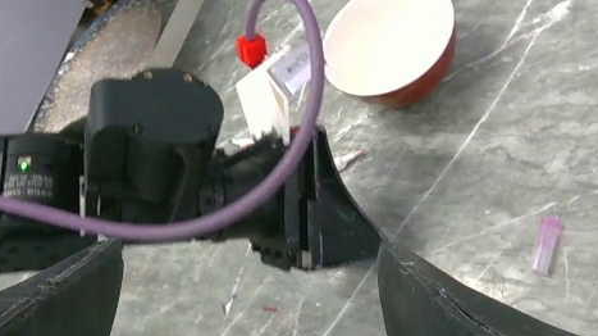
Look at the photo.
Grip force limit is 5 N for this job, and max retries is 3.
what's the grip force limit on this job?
The grip force limit is 5 N.
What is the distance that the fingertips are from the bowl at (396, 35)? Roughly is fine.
15 inches.
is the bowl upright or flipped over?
The bowl is upright, with its open side facing up.
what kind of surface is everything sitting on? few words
grey marble-look surface, pale veins
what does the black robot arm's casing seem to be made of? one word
Plastic
